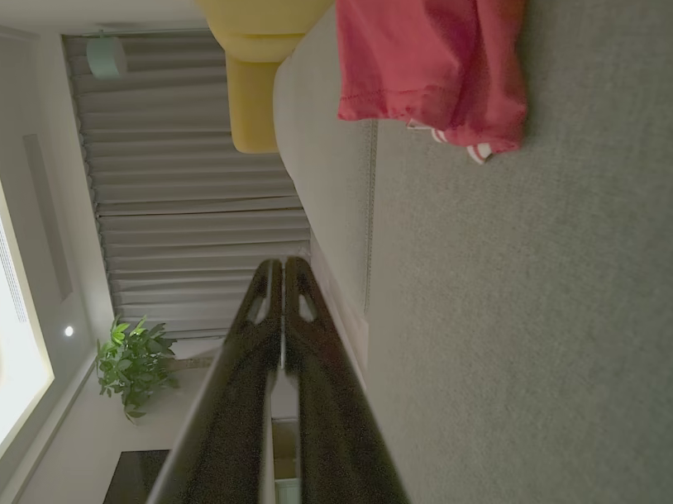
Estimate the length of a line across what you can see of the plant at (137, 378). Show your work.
Actual size ≈ 71.2 cm
Opposite edges: (133, 329), (140, 416)
Size in the image = √((140 − 133)² + (416 − 329)²) = 87 px
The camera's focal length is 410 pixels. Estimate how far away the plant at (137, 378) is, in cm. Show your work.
Depth = focal length × actual size / size in the image = 410 × 71.2 / 87 = 335.5 cm
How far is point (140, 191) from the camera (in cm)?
378.0
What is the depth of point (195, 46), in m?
3.408
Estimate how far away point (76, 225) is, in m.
3.650
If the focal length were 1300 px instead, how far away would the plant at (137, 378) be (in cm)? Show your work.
Depth = focal length × actual size / size in the image = 1300 × 71.2 / 87 = 1063.9 cm
